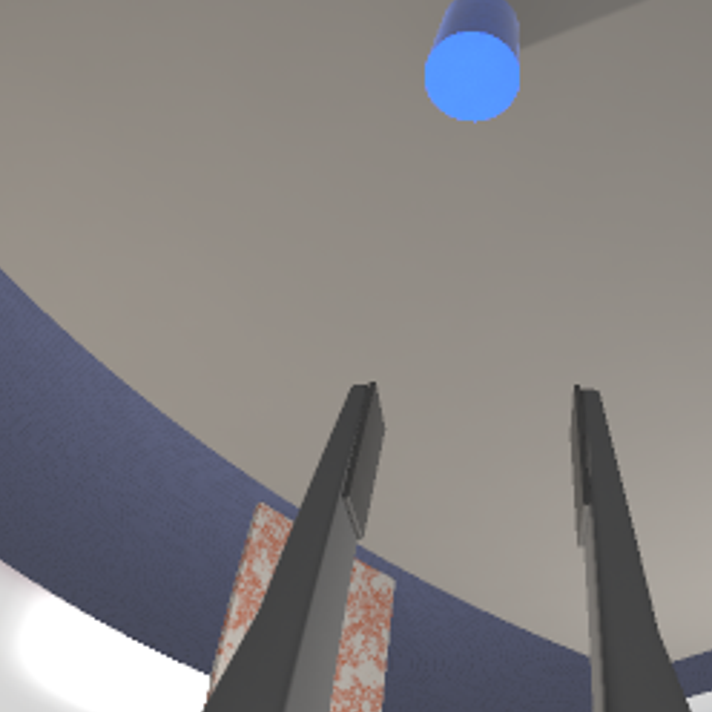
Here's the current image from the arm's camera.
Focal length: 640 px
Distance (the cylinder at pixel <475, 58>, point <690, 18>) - 12.8 cm
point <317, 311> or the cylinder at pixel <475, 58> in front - the cylinder at pixel <475, 58>
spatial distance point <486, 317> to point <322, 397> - 14.9 cm
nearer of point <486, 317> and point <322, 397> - point <486, 317>
